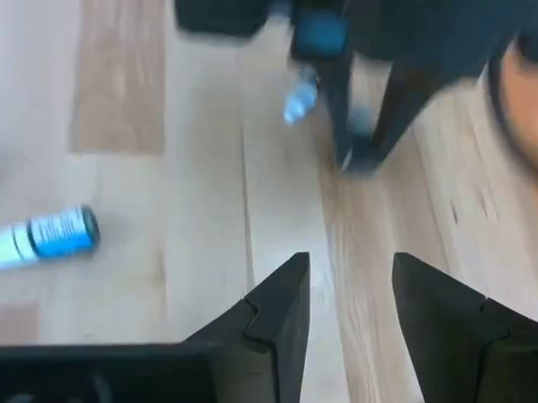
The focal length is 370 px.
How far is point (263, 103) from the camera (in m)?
0.23
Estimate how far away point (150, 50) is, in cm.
21.9
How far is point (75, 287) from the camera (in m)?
0.17
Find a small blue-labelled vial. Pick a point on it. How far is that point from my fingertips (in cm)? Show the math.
Where the fingertips would meet: at (352, 265), depth: about 10.9 cm
Small blue-labelled vial: at (58, 235), depth: about 15.6 cm
Ahead = object depth - fingertip depth = 15.6 - 10.9 = 4.7 cm
Right of the fingertips: about -12.2 cm
Down from the fingertips: about -0.5 cm
Straight-line distance = sqrt(ahead^2 + right^2 + down^2) = sqrt(4.7^2 + (-12.2)^2 + (-0.5)^2) = 13.1 cm
